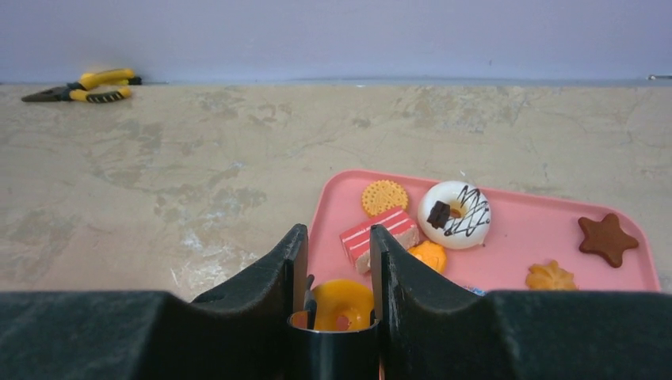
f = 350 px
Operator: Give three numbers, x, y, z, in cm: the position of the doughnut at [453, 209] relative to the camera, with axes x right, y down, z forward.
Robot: (10.4, 1.3, 32.1)
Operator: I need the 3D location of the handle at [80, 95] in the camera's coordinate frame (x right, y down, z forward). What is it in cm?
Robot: (-36.9, -14.1, 47.8)
